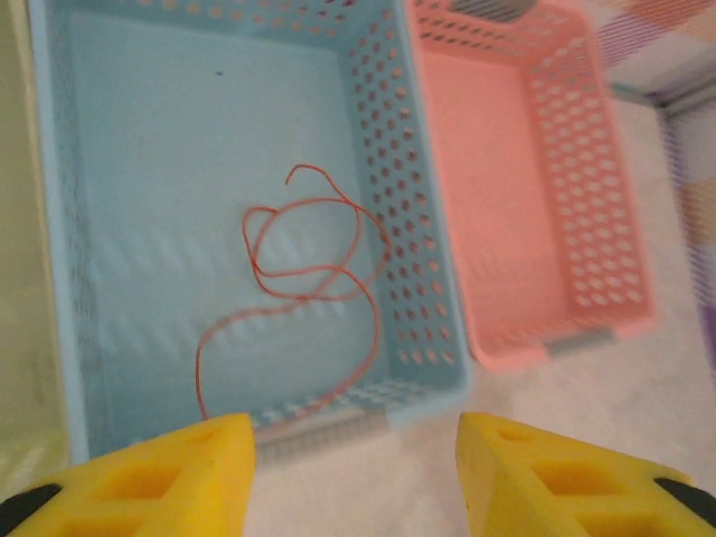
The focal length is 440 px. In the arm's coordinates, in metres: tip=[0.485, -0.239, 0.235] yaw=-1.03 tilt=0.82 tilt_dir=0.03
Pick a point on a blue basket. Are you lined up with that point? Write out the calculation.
Blue basket: at (182, 106)
Where the gripper would land if lowered straight down: (196, 398)
Error right in the picture ≈ -0.025 m
Error up in the picture ≈ 0.192 m
Picture right, in the arm's axes = (cos(yaw), sin(yaw)) = (cos(-1.03), sin(-1.03)) = (0.515, -0.857)
Picture up, in the arm's axes = (-sin(yaw), cos(yaw)) = (0.857, 0.515)
Move = error right · picture right + error up · picture up = -0.025 · (0.515, -0.857) + 0.192 · (0.857, 0.515) = (0.152, 0.120) m
New position = tip + move = (0.485, -0.239) + (0.152, 0.120) = (0.637, -0.119) m
Distance to move = √(0.152² + 0.120²) = 0.194 m
Lined up (within 0.02 m)? 0.194 ≥ 0.02, so no
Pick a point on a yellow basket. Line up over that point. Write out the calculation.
Yellow basket: at (34, 436)
Where the gripper would land if lowered straight down: (196, 398)
Error right in the picture ≈ -0.082 m
Error up in the picture ≈ -0.017 m
Picture right, in the arm's axes = (cos(yaw), sin(yaw)) = (cos(-1.03), sin(-1.03)) = (0.515, -0.857)
Picture up, in the arm's axes = (-sin(yaw), cos(yaw)) = (0.857, 0.515)
Move = error right · picture right + error up · picture up = -0.082 · (0.515, -0.857) + (-0.017) · (0.857, 0.515) = (-0.057, 0.062) m
New position = tip + move = (0.485, -0.239) + (-0.057, 0.062) = (0.428, -0.177) m
Distance to move = √((-0.057)² + 0.062²) = 0.084 m
Lined up before moving (within 0.02 m)? 0.084 ≥ 0.02, so no
